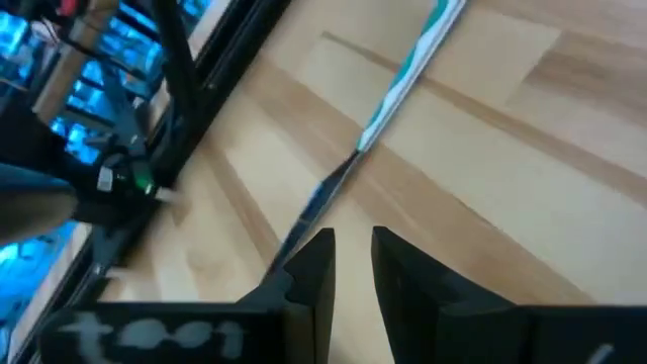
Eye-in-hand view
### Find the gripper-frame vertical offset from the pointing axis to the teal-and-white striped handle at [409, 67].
Move the gripper 5.5 cm up.

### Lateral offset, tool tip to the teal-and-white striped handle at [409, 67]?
Close to 3.9 cm right.

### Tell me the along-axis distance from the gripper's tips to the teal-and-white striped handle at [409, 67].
10.6 cm along the approach axis.

